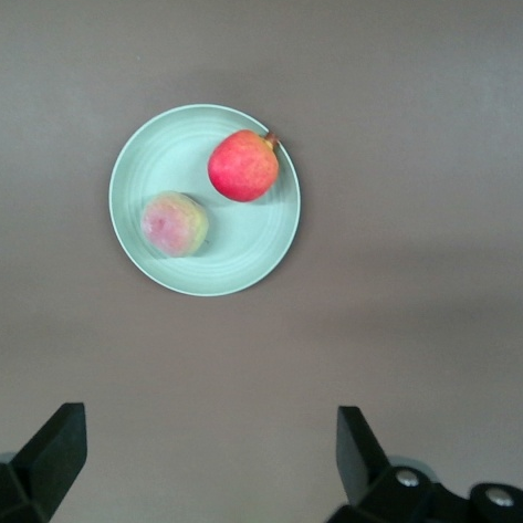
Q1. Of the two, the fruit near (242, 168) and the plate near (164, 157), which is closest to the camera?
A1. the fruit

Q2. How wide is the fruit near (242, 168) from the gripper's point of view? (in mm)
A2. 74 mm

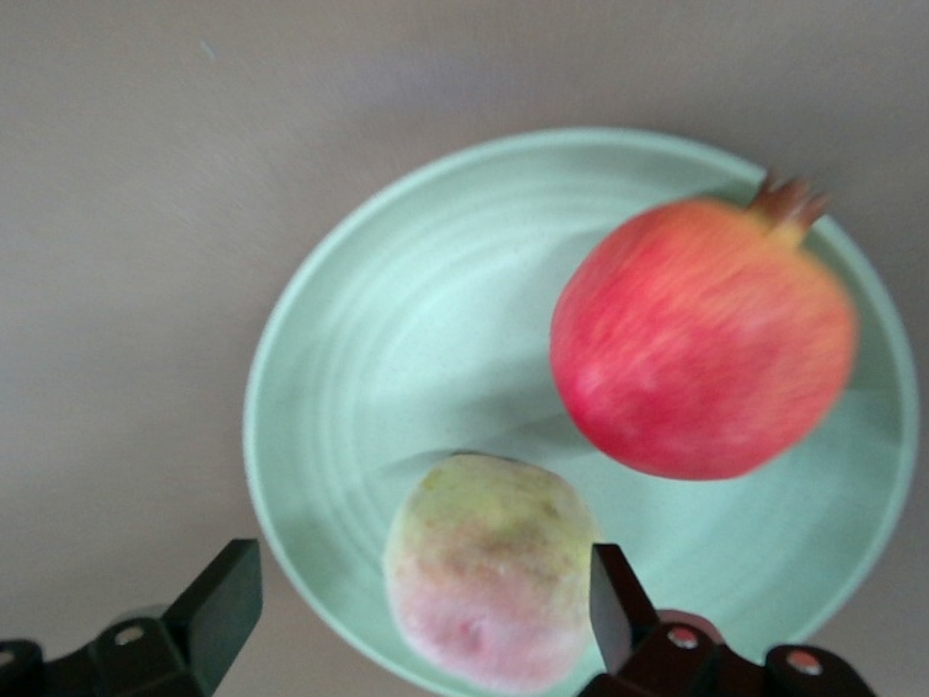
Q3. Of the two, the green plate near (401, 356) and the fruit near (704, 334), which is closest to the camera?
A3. the fruit

